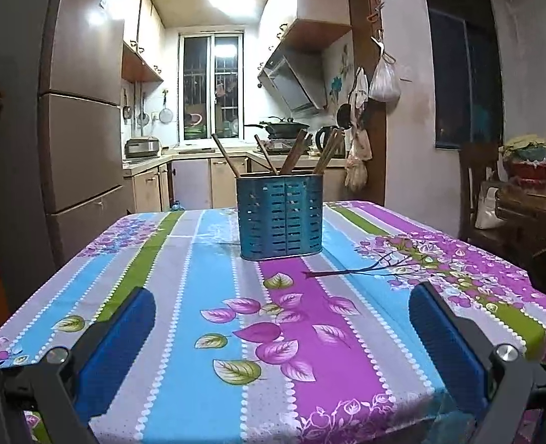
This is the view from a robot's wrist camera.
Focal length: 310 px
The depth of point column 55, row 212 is 734mm.
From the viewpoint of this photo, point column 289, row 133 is 2341mm away.
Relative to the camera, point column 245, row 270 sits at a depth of 480mm.
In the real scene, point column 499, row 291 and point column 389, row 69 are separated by 1411mm, point to point.
